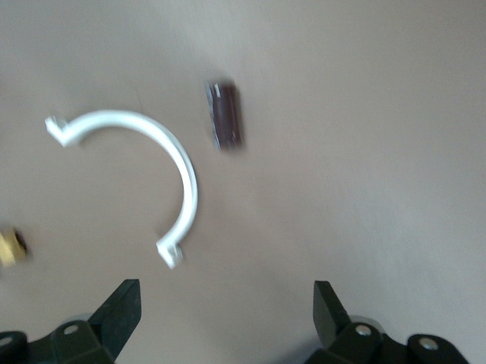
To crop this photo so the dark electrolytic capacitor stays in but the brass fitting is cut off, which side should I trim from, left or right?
left

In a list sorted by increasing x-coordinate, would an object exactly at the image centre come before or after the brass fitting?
after

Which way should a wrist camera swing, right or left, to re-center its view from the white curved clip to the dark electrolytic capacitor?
right

